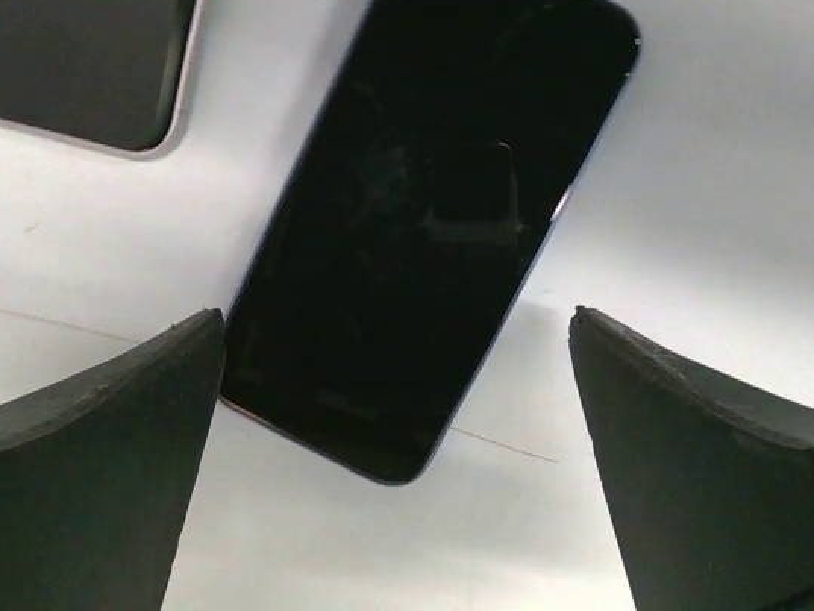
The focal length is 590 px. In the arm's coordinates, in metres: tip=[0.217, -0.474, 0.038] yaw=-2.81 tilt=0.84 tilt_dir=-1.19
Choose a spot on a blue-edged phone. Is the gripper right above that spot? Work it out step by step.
Blue-edged phone: at (429, 187)
Spot straight below the gripper: (394, 306)
Gap right in the image ~ 0.010 m
Gap up in the image ~ 0.032 m
Image right, in the arm's axes = (cos(yaw), sin(yaw)) = (cos(-2.81), sin(-2.81)) = (-0.946, -0.326)
Image up, in the arm's axes = (-sin(yaw), cos(yaw)) = (0.326, -0.946)
Move = gap right * image right + gap up * image up = 0.010 * (-0.946, -0.326) + 0.032 * (0.326, -0.946) = (0.001, -0.034) m
Target = tip + move = (0.217, -0.474) + (0.001, -0.034) = (0.218, -0.508) m
Length of the move = sqrt(0.001**2 + (-0.034)**2) = 0.034 m
Lined up (within 0.02 m)? 0.034 >= 0.02, so no
